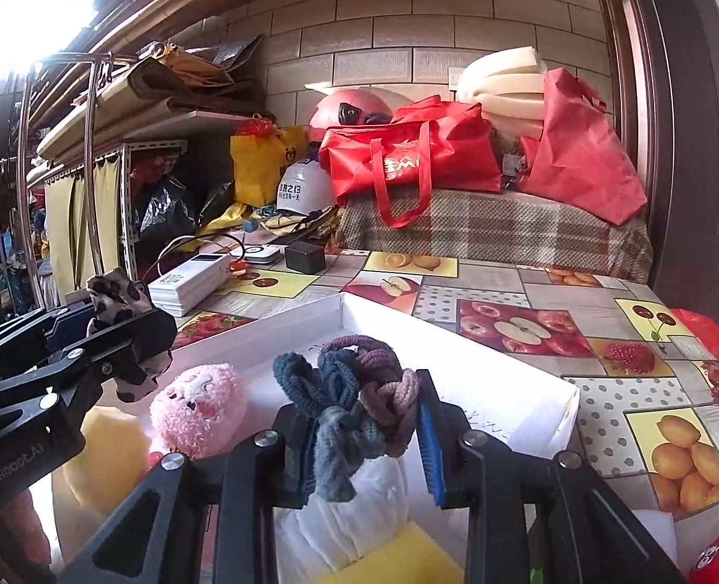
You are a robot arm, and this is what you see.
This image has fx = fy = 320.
How far is the white tray at <504, 358> to the table at <582, 296>?
=> 0.298 m
How far is the point at <198, 439> to the point at <177, 104>?
=> 0.812 m
How far is the point at <635, 251> to the point at <561, 467>?
=> 0.685 m
How far is the point at <379, 420> to the point at <160, 200>?
=> 1.065 m
If I'm looking through this camera, how far away is the point at <635, 251>?
=> 0.481 m
